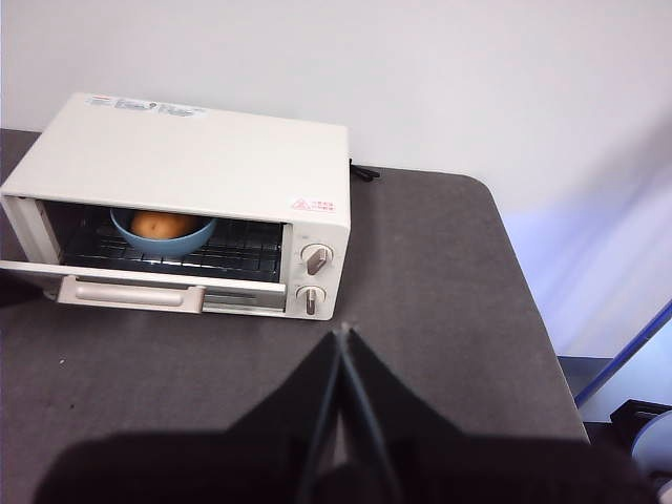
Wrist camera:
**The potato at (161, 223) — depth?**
573 millimeters

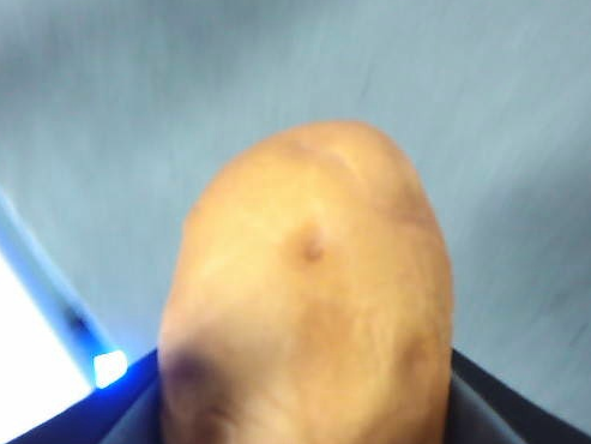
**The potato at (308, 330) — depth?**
85 millimeters

